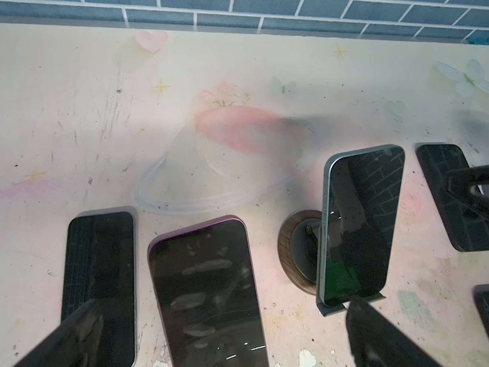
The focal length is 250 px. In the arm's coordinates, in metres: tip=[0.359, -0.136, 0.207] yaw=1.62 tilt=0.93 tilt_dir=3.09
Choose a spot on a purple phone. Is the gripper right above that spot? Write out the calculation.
Purple phone: at (203, 288)
Going straight down, the gripper lands at: (201, 305)
Offset right in the picture ≈ 0.000 m
Offset up in the picture ≈ 0.010 m
Picture right, in the arm's axes = (cos(yaw), sin(yaw)) = (cos(1.62), sin(1.62)) = (-0.049, 0.999)
Picture up, in the arm's axes = (-sin(yaw), cos(yaw)) = (-0.999, -0.049)
Move = offset right × picture right + offset up × picture up = 0.000 × (-0.049, 0.999) + 0.010 × (-0.999, -0.049) = (-0.010, 0.000) m
Target = tip + move = (0.359, -0.136) + (-0.010, 0.000) = (0.349, -0.136) m
Distance to move = √((-0.010)² + 0.000²) = 0.010 m
Lined up (within 0.02 m)? 0.010 < 0.02, so yes
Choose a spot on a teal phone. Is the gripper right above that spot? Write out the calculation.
Teal phone: at (360, 223)
Going straight down, the gripper lands at: (201, 305)
Offset right in the picture ≈ 0.140 m
Offset up in the picture ≈ 0.058 m
Picture right, in the arm's axes = (cos(yaw), sin(yaw)) = (cos(1.62), sin(1.62)) = (-0.049, 0.999)
Picture up, in the arm's axes = (-sin(yaw), cos(yaw)) = (-0.999, -0.049)
Move = offset right × picture right + offset up × picture up = 0.140 × (-0.049, 0.999) + 0.058 × (-0.999, -0.049) = (-0.065, 0.137) m
Target = tip + move = (0.359, -0.136) + (-0.065, 0.137) = (0.294, 0.001) m
Distance to move = √((-0.065)² + 0.137²) = 0.152 m
Lined up (within 0.02 m)? 0.152 ≥ 0.02, so no
